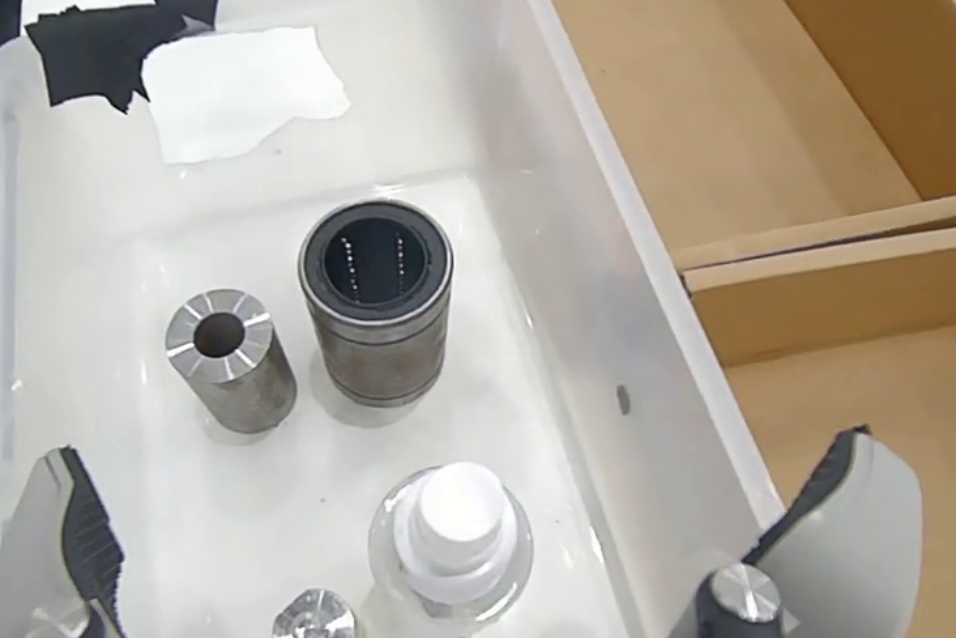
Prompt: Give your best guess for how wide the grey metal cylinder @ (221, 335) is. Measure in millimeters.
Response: 35 millimeters

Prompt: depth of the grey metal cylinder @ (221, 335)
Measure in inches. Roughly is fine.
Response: 9 inches

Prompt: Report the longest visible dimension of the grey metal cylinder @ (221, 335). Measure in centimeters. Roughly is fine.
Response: 6 centimeters

